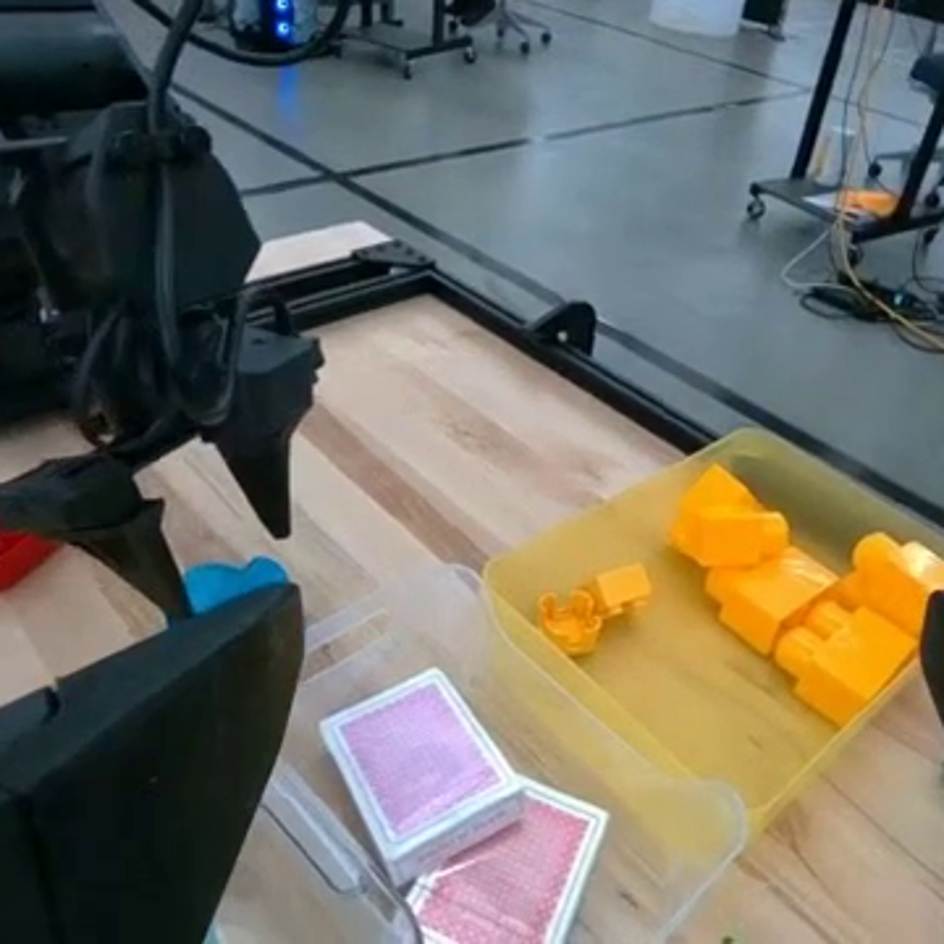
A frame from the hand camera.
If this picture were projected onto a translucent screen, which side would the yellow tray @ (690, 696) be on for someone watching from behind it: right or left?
left
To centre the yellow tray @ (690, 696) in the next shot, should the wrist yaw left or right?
right
